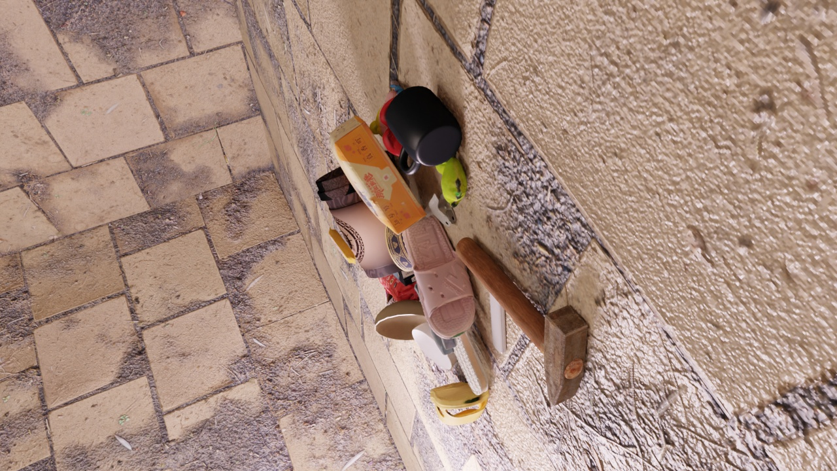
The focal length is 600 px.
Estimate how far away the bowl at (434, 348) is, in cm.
128.0
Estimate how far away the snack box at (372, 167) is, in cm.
106.7
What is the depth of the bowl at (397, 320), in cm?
133.5
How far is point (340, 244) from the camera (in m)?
1.227
